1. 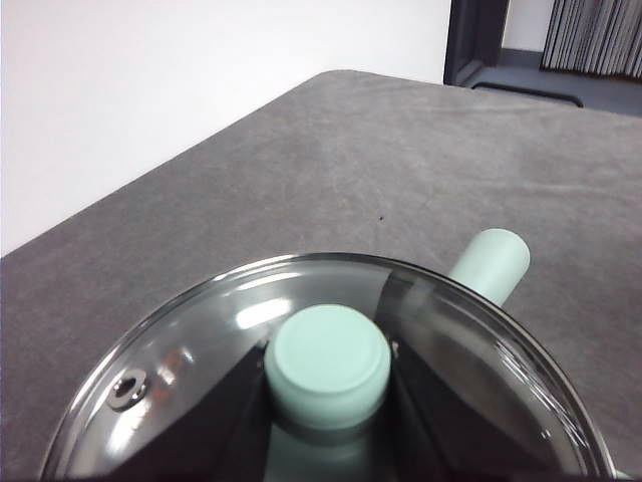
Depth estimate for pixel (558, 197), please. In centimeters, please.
~47.6 cm

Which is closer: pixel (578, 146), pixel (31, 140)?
pixel (31, 140)

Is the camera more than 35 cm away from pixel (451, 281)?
no

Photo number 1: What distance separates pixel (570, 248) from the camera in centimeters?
~41.4 cm

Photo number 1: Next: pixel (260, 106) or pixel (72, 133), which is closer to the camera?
pixel (72, 133)

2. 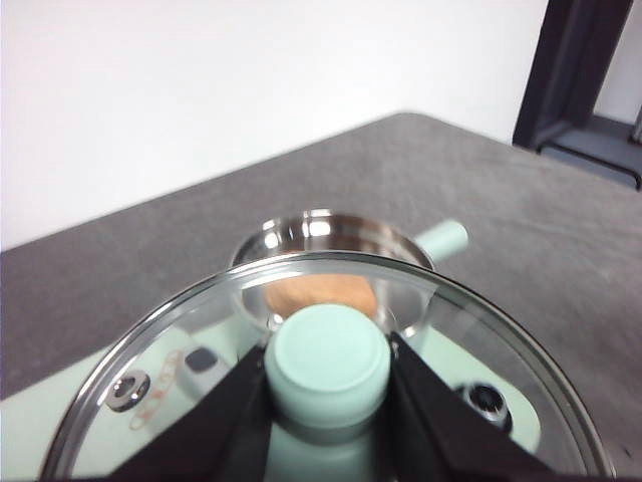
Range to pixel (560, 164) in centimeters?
~83.4 cm

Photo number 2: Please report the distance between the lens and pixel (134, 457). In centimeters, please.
~7.1 cm

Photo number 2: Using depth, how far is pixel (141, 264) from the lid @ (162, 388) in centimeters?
~43.6 cm

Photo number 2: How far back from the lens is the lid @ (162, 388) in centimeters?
~15.2 cm

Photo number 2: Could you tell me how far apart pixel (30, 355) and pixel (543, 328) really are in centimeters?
~52.3 cm

